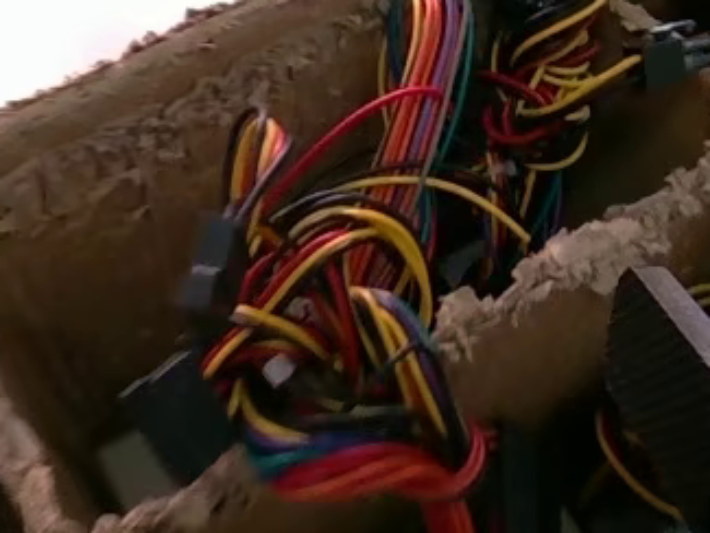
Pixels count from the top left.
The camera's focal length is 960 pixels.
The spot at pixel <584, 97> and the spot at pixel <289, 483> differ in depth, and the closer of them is the spot at pixel <289, 483>.
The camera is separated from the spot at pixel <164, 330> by 12 in.
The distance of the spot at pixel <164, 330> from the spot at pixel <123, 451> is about 2 in.
